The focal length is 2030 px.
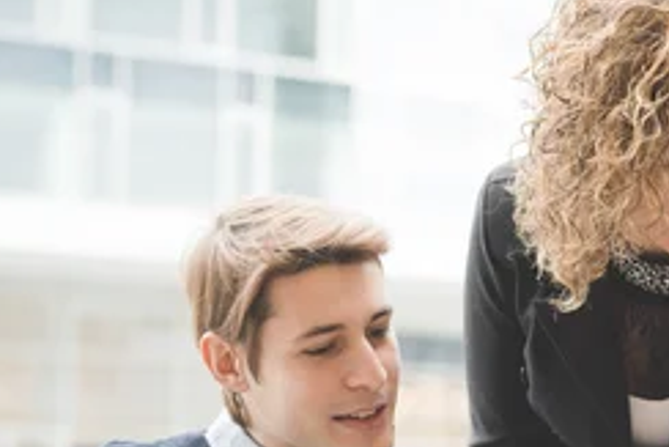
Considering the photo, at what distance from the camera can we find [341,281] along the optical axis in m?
2.19

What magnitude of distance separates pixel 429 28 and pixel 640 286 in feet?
16.2

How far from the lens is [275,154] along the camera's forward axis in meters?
6.80

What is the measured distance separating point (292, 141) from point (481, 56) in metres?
0.76

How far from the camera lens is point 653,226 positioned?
79.5 inches

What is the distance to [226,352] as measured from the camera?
225cm

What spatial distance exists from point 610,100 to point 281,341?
45 centimetres

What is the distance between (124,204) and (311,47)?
0.91 m

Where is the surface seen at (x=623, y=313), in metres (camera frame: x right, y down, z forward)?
(0.31, 0.10, 2.19)

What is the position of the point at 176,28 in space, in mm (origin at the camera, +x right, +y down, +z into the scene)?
(-499, -619, 6609)

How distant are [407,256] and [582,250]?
4.96 meters

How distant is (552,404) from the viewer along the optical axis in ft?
7.32

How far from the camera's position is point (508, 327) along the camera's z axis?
7.46ft

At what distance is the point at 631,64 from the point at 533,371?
0.41m

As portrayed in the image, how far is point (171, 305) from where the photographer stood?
682 cm

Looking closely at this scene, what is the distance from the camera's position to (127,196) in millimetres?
6491

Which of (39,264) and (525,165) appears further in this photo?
(39,264)

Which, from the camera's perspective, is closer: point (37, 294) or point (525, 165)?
point (525, 165)

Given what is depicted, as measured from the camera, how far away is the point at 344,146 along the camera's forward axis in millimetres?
6952

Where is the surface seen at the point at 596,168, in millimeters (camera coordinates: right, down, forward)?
(257, -55, 1994)

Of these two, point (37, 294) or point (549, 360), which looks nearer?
point (549, 360)
